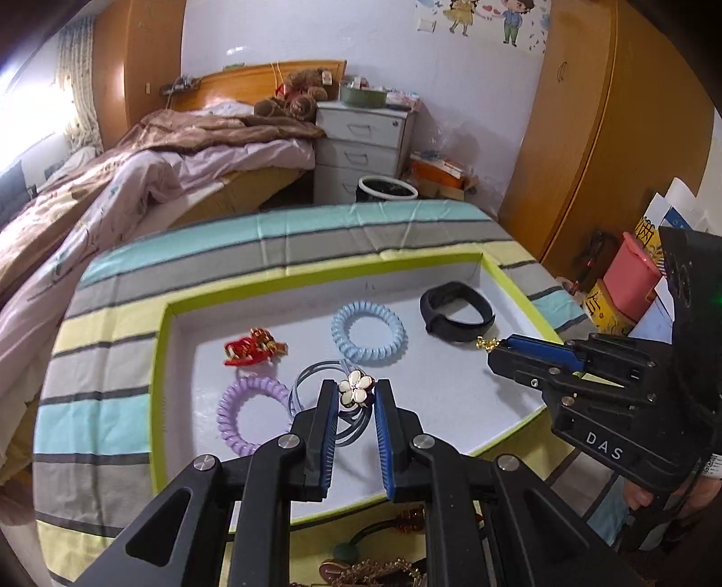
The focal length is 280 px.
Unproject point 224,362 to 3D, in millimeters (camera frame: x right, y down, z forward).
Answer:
(-84, 29, 158)

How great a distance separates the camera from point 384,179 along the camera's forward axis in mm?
1091

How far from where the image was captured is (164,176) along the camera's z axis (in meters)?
0.521

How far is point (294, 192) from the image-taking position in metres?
1.207

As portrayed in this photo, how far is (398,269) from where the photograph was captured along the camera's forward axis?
0.226m

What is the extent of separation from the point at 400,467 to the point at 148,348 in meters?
0.205

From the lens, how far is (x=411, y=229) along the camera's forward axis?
0.320 meters

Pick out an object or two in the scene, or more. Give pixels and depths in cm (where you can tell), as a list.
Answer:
- red-gold clip (253, 346): 16.5 cm
- pink container (632, 275)
- black wristband (456, 312)
- bin (387, 188)
- blue coil tie (368, 332)
- white flower (356, 389): 11.6 cm

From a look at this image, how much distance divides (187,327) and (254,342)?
0.064 metres

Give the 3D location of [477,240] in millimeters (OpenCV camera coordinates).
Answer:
(154, -98, 327)

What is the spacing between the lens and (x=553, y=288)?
279 mm

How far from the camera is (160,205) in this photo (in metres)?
0.551

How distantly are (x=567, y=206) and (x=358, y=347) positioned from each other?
0.907m

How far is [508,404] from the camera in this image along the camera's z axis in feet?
0.572

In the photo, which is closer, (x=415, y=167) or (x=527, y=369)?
(x=527, y=369)

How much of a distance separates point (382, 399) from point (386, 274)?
0.140 m

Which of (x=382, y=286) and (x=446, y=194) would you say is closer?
(x=382, y=286)

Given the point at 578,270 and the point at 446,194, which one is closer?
the point at 578,270
